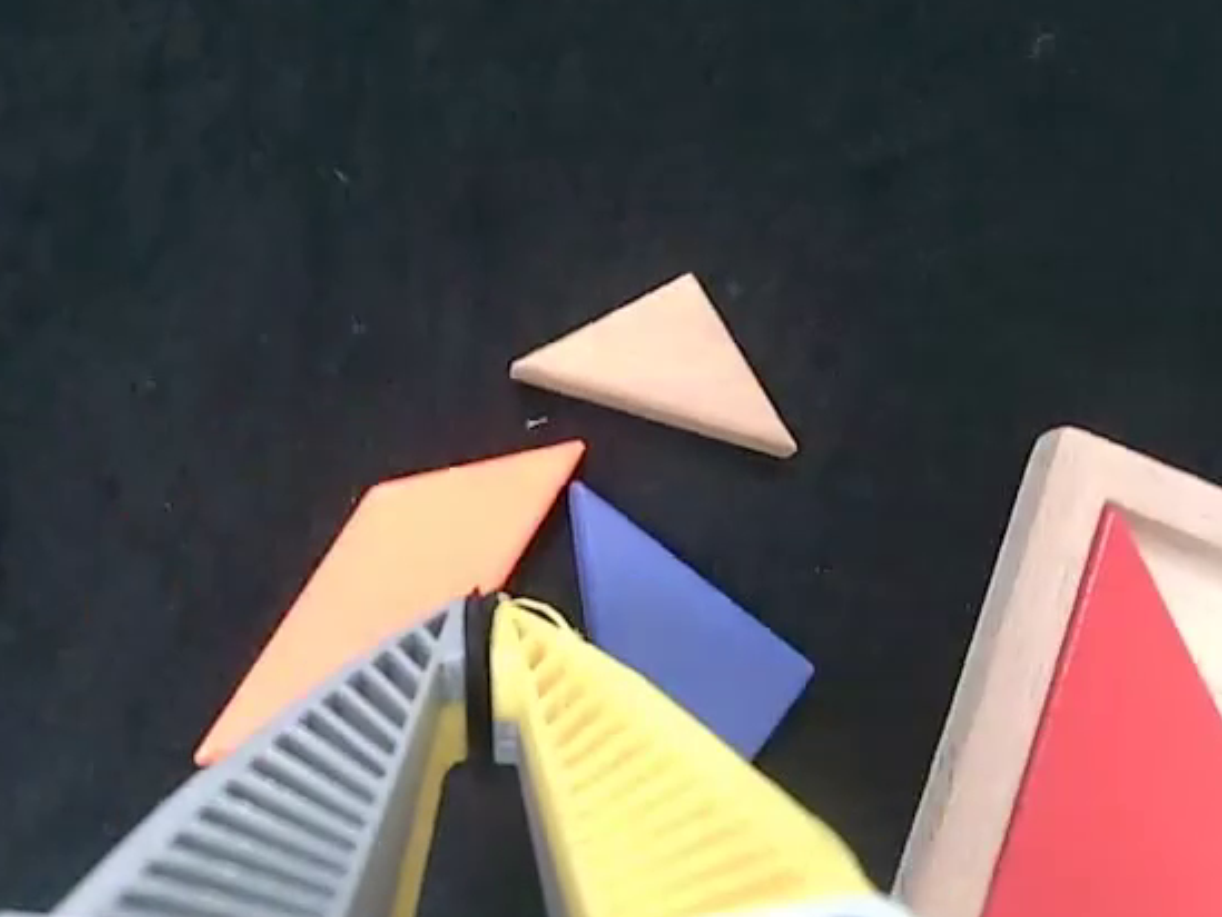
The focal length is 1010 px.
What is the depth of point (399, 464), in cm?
16.6
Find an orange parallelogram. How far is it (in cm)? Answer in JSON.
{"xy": [395, 588], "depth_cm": 15.2}
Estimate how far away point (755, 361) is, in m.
0.174
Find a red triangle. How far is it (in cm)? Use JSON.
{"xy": [1125, 795], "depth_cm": 15.6}
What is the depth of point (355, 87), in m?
0.179
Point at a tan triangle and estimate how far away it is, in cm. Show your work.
Pixel: (666, 372)
Edge pixels: (650, 419), (693, 276)
Size in the image = sqrt((693 - 650)^2 + (419 - 276)^2) = 149 px
Real size ≈ 2.5 cm
Depth = focal length * real size / size in the image = 1010 * 2.5 / 149 = 16.9 cm
